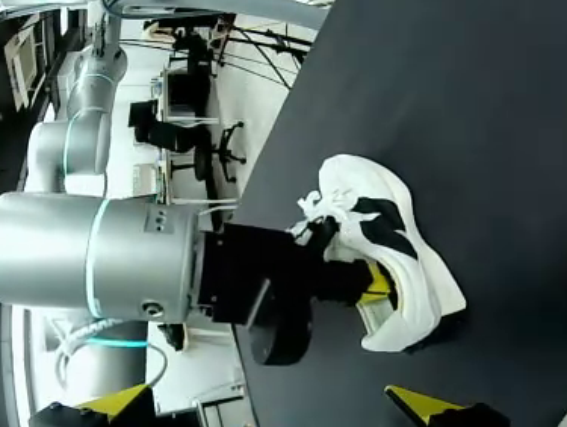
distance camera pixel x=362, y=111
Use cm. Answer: 46.4 centimeters
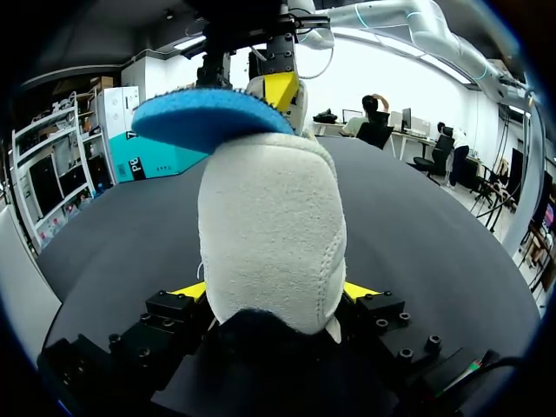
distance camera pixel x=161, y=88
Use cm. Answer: 242.1 centimeters
